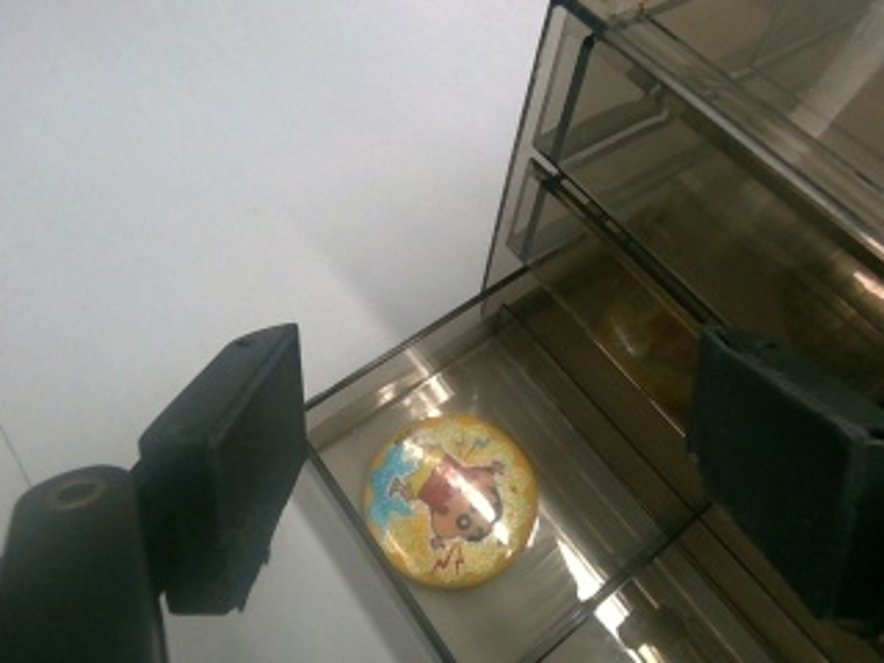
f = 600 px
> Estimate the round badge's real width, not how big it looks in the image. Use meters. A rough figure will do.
Edge to edge, the round badge spans 0.04 metres.
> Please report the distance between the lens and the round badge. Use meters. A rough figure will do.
Seen from the camera, the round badge lies at a depth of 0.15 metres.
